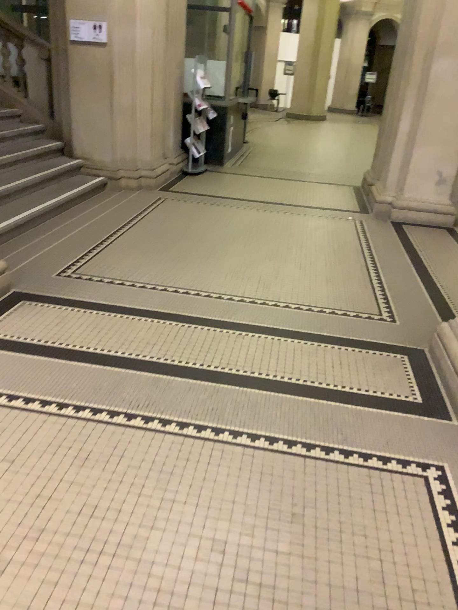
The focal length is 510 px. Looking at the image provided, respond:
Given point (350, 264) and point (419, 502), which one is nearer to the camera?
point (419, 502)

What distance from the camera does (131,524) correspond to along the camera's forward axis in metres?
1.75

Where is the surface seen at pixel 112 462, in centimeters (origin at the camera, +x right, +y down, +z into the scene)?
(-46, 65, 201)

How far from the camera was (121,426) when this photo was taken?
7.25ft

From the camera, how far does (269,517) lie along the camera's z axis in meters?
1.83

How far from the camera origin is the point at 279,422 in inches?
92.3

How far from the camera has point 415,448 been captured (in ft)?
7.34

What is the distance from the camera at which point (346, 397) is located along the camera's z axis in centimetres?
255

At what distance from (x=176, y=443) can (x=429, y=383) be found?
145 cm

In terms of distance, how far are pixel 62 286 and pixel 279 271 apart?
1.68 meters

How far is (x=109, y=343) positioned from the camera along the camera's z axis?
2850mm

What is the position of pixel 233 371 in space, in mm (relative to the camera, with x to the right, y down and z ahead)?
(30, 392, 2695)

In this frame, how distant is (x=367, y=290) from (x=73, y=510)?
2792 mm

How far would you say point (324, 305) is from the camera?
358cm

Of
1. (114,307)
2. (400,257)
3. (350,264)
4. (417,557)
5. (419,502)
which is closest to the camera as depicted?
(417,557)

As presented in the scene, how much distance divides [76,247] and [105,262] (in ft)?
1.31

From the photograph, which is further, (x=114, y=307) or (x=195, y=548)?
(x=114, y=307)

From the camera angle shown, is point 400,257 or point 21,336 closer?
point 21,336

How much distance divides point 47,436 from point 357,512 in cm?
128

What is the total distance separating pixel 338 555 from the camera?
1.70 metres

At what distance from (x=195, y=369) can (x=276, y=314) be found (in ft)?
2.92

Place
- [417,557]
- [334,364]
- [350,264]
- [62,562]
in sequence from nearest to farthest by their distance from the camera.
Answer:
[62,562]
[417,557]
[334,364]
[350,264]

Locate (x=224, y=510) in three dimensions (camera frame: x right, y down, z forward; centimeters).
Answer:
(-1, 77, 185)
